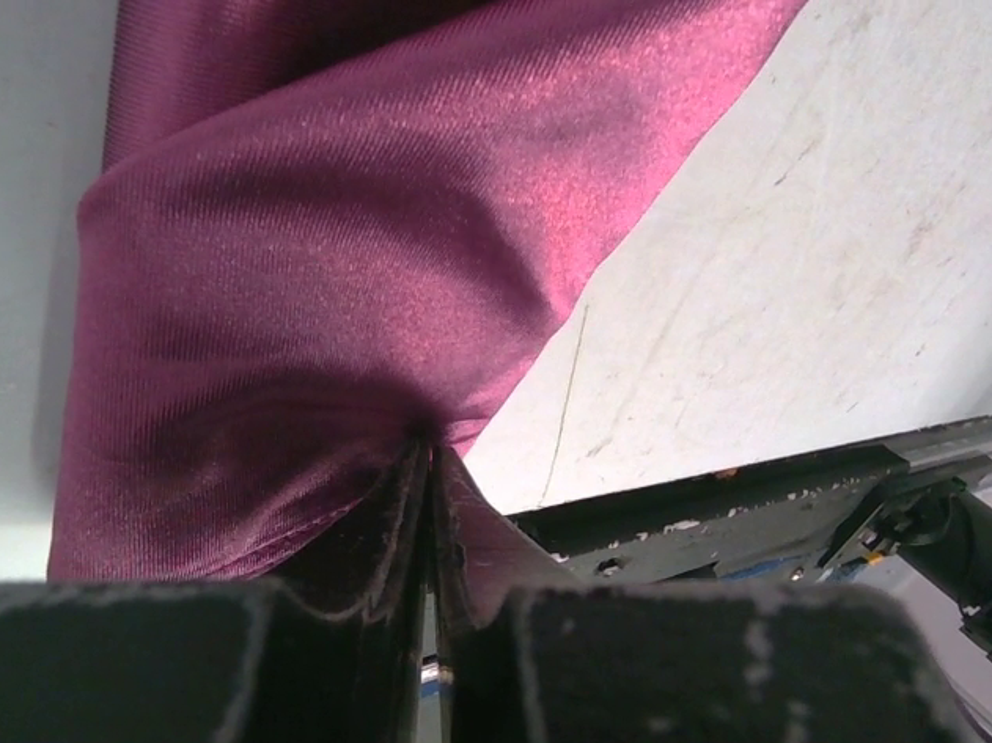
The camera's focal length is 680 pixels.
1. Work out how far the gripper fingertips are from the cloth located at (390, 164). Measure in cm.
roughly 7 cm
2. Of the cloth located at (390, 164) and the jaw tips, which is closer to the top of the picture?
the cloth located at (390, 164)
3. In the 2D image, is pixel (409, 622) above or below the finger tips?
below
